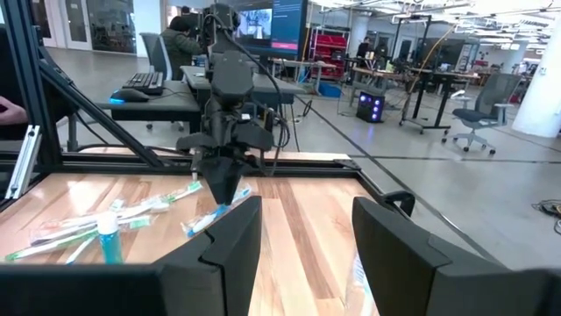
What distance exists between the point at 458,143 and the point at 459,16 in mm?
2333

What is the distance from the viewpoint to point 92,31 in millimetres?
4847

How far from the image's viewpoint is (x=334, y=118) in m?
4.949

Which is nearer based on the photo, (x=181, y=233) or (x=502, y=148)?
(x=181, y=233)

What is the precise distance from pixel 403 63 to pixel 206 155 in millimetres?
5294

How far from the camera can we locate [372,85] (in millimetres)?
5566

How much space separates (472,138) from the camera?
425.0 cm

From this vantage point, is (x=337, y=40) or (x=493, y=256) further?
(x=337, y=40)

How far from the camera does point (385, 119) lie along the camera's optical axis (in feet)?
17.287

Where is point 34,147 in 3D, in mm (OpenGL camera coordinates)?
(-494, 23, -567)

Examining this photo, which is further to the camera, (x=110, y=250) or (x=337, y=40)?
(x=337, y=40)

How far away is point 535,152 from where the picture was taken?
4.444 m

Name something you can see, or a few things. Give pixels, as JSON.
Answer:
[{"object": "packaged toothbrush", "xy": [216, 216]}]

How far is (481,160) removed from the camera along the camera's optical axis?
3827 millimetres

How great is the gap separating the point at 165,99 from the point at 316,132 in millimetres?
3220

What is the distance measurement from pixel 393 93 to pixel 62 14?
6.028m

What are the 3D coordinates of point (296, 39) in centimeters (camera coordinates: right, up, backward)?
(5.4, 39.7, -93.6)

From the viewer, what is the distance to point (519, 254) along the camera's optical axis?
199.9 centimetres
